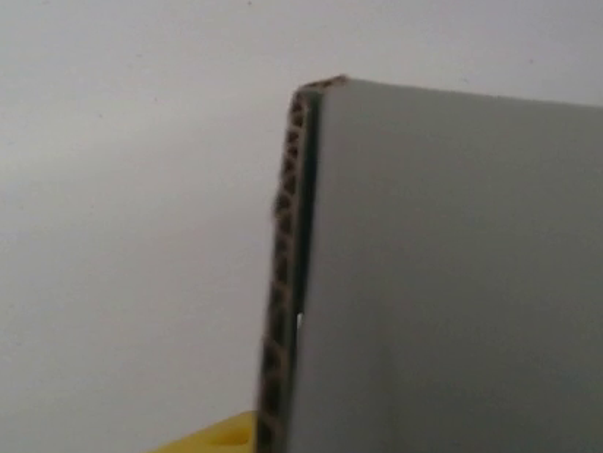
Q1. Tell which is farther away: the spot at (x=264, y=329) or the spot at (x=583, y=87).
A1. The spot at (x=583, y=87).

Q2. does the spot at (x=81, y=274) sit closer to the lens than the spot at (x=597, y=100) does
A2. Yes.

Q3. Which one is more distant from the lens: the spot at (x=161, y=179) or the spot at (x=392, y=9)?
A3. The spot at (x=392, y=9).

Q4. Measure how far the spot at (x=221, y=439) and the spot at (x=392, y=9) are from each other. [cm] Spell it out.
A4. Twenty centimetres.

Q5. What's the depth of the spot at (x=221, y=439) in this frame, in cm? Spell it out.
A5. Eight centimetres.

